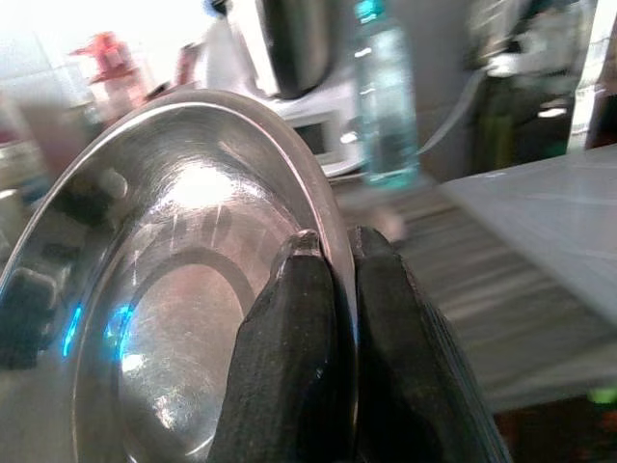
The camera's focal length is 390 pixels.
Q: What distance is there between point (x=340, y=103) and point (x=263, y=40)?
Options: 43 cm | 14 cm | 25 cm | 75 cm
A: 14 cm
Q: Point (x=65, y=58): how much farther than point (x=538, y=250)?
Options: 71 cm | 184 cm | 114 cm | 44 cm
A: 44 cm
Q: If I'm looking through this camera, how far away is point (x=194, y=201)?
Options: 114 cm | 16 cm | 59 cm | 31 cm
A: 16 cm
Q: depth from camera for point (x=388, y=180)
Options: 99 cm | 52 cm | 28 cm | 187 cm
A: 52 cm
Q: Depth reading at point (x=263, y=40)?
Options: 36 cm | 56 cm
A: 56 cm
